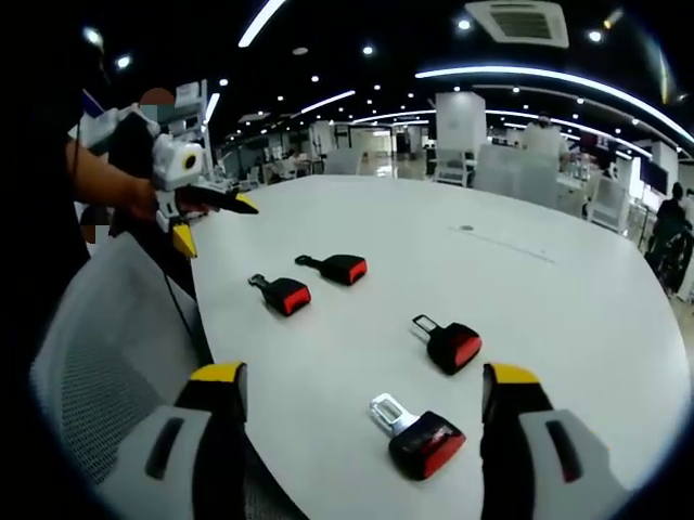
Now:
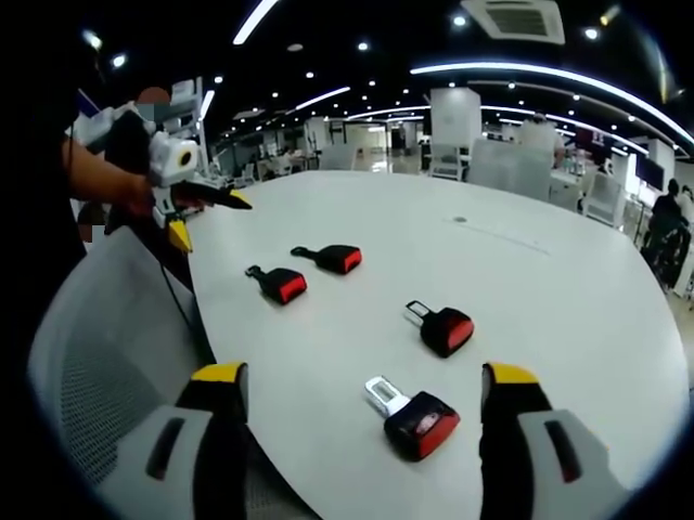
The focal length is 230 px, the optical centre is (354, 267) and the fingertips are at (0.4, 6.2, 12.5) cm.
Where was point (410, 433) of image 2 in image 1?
[415, 453]
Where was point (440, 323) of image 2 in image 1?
[448, 339]
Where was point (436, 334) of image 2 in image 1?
[443, 350]
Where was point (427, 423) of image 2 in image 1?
[433, 443]
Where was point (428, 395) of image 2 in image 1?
[435, 415]
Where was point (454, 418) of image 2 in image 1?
[460, 438]
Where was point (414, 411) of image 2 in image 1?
[420, 430]
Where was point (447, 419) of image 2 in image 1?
[452, 439]
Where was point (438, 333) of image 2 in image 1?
[445, 349]
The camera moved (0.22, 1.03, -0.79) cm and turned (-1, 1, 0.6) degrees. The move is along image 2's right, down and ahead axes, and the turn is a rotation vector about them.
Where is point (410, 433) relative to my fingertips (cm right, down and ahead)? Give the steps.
In image 1: (415, 453)
Lens distortion: too large to triangulate
Depth by eye ≈ 12.9 cm
Right of the camera ≈ 4.0 cm
Down from the camera ≈ 11.8 cm
Offset = (right, down, depth) - fingertips = (4.0, 11.8, 12.9) - (0.4, 6.2, 12.5) = (3.6, 5.6, 0.4) cm
Would closing now pinch that exact spot? no
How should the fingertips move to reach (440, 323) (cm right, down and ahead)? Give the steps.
In image 1: (448, 339)
Lens distortion: too large to triangulate
Depth by eye ≈ 22.1 cm
Right of the camera ≈ 8.9 cm
Down from the camera ≈ 5.8 cm
Offset = (right, down, depth) - fingertips = (8.9, 5.8, 22.1) - (0.4, 6.2, 12.5) = (8.5, -0.4, 9.6) cm
Would closing now pinch that exact spot? no
